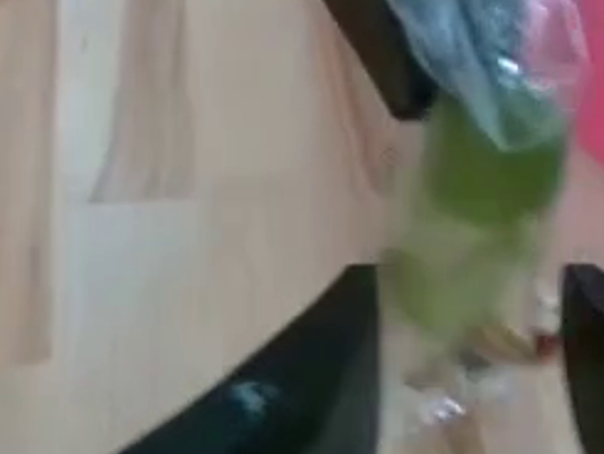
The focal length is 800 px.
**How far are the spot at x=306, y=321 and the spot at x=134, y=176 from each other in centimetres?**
18.2

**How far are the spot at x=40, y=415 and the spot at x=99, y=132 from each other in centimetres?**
9.3

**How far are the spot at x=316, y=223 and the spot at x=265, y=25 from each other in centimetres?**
8.8

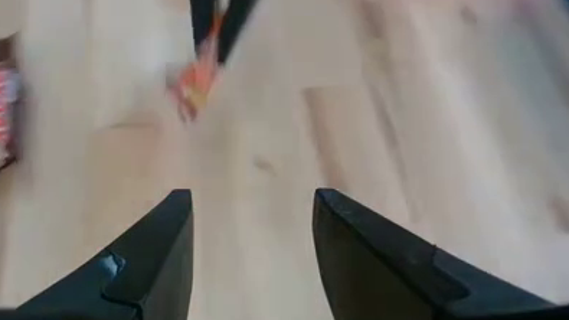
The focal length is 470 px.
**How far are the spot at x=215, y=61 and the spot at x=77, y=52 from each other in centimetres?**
12.7

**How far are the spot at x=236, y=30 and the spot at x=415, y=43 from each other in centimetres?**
15.2

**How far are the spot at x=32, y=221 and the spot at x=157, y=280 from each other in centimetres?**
21.7

